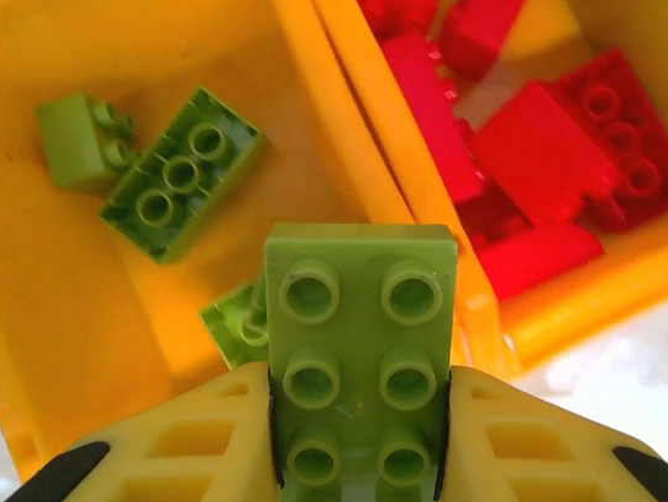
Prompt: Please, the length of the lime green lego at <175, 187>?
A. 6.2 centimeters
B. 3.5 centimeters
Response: A. 6.2 centimeters

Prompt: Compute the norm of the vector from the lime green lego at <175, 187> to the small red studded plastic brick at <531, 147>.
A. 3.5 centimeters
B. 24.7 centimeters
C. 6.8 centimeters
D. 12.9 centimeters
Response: D. 12.9 centimeters

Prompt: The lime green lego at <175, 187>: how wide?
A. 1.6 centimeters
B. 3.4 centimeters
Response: B. 3.4 centimeters

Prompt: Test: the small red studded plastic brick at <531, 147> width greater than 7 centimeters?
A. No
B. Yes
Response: A. No

